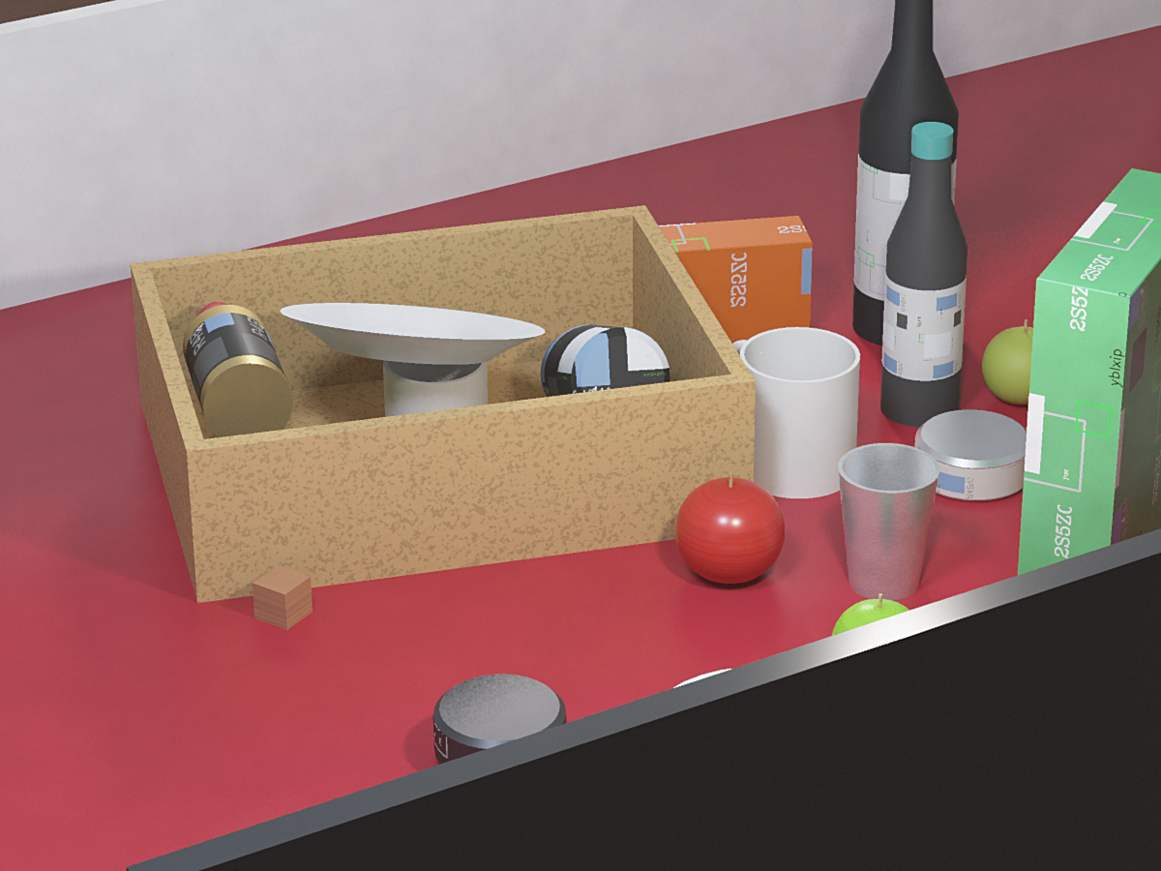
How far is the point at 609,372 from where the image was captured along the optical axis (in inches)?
96.54

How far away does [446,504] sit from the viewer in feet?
7.724

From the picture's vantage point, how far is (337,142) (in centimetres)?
283.9

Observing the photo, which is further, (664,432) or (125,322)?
(125,322)

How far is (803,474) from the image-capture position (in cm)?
245.4

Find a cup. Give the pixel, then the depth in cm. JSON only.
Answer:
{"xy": [886, 517], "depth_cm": 229.7}

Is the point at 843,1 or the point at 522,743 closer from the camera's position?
the point at 522,743

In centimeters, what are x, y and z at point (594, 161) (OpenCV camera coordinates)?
(1.2, -24.2, 298.3)

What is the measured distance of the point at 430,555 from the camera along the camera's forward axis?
2.370m

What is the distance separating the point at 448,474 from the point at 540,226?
0.319m

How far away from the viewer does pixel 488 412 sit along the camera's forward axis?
233.0 cm

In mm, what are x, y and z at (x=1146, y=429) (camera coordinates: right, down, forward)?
(371, -4, 2221)

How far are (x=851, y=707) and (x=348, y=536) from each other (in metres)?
0.668

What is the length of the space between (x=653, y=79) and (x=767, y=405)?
620 millimetres

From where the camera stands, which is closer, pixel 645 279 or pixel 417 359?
pixel 417 359

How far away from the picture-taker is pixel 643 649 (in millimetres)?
2286

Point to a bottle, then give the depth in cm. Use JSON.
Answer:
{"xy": [925, 289], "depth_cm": 250.1}

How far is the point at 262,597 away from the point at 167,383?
174mm

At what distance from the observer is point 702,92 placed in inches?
118.58
